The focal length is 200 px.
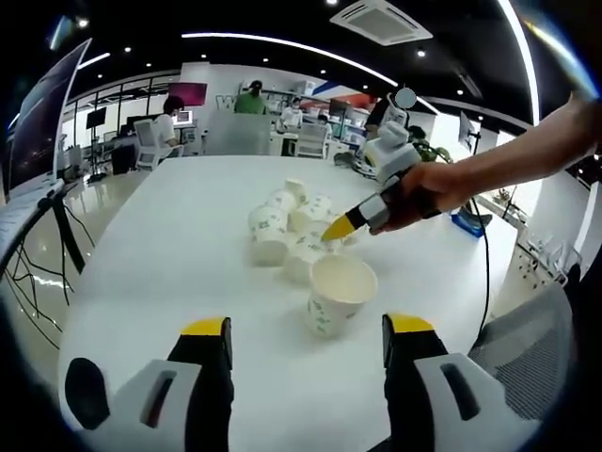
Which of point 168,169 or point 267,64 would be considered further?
point 267,64

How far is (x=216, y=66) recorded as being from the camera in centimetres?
297.9

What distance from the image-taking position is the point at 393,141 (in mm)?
242

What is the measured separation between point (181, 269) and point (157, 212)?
0.778 ft

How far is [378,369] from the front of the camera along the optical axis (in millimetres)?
173

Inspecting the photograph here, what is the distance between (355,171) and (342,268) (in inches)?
38.10

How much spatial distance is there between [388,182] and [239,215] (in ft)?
1.075

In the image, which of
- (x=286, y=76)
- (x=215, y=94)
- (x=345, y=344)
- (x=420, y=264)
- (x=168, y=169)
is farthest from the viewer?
(x=286, y=76)

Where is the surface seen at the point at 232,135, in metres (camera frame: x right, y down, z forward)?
(-0.477, -0.591, 1.128)

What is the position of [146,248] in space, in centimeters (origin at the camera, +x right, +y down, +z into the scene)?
(-29.6, 4.0, 27.7)

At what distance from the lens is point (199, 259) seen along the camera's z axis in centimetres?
28.9

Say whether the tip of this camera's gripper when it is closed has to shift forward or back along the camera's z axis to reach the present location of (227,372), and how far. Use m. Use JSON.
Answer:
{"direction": "back", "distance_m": 0.057}

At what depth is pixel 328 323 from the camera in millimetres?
200

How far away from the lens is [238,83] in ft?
11.459

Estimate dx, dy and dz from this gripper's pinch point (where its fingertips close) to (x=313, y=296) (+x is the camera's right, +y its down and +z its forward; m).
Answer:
(0.010, 0.021, 0.073)

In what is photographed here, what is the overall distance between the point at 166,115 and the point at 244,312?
79.74 inches

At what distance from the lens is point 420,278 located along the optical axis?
1.079 feet

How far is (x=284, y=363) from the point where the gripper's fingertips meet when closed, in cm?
10.8

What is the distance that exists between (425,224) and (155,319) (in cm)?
71.8

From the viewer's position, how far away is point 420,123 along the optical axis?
4.558 metres

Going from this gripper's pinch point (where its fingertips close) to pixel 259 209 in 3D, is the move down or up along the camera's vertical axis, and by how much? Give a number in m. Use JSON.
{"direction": "up", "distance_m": 0.080}

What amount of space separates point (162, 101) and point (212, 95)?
122.2cm

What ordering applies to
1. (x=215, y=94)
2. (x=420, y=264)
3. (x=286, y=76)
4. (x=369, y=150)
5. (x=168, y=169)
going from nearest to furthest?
(x=369, y=150) < (x=420, y=264) < (x=168, y=169) < (x=215, y=94) < (x=286, y=76)

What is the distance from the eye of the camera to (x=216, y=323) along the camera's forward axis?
0.088m

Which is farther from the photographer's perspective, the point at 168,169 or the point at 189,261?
the point at 168,169

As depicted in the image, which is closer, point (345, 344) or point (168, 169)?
point (345, 344)

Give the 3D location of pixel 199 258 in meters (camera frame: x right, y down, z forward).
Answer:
(-0.175, 0.052, 0.291)
